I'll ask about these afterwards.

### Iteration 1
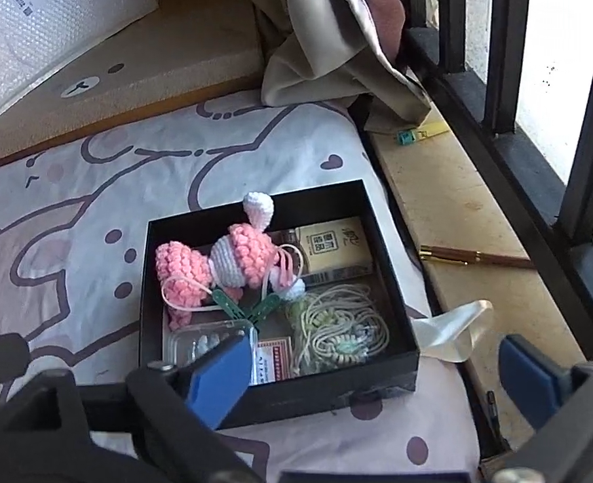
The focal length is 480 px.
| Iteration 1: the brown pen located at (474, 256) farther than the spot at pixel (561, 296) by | 0.133 m. |

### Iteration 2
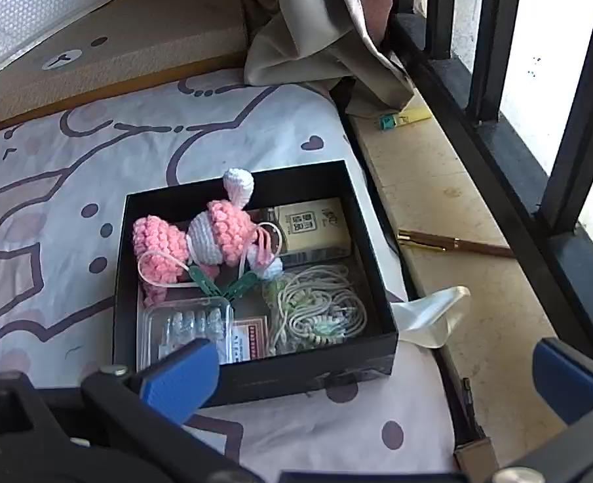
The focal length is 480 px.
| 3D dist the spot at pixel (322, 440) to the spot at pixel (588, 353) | 0.202 m. |

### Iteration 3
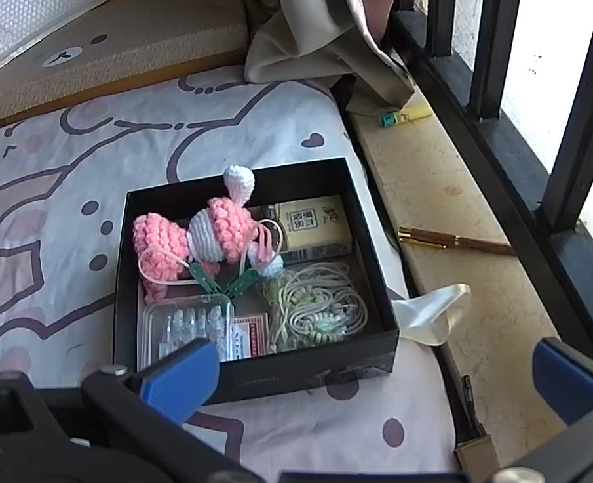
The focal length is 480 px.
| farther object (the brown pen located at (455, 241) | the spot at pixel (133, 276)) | The brown pen located at (455, 241). |
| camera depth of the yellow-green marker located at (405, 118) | 0.614 m. |
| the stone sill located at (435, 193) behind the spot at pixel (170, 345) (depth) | 0.171 m. |
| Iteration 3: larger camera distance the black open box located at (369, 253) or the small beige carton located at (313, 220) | The small beige carton. |
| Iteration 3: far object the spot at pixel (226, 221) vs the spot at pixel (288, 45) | The spot at pixel (288, 45). |
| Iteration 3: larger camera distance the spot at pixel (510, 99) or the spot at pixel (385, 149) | The spot at pixel (385, 149). |
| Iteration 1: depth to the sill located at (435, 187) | 0.562 m. |
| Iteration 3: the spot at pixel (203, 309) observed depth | 0.375 m. |
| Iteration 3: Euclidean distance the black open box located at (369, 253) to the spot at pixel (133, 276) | 0.193 m. |
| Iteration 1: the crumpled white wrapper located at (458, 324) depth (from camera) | 0.387 m. |
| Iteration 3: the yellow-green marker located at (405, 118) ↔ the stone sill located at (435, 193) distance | 0.133 m. |
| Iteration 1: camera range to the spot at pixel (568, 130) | 0.349 m. |
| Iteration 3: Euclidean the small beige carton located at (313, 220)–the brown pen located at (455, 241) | 0.159 m. |
